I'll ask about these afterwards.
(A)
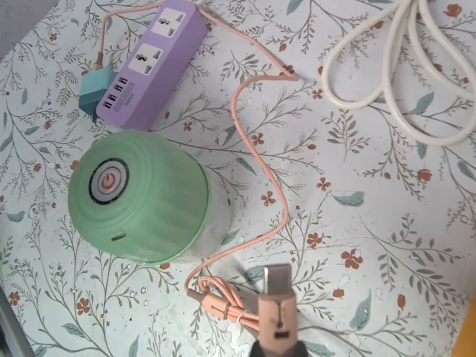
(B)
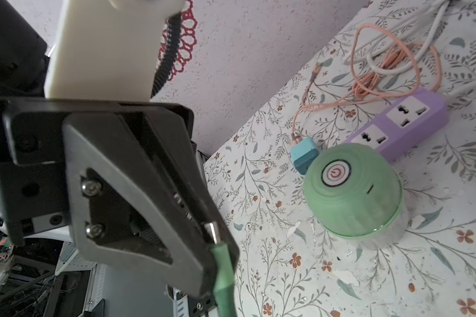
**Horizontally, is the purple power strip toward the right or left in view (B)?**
right

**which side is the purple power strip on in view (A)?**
left

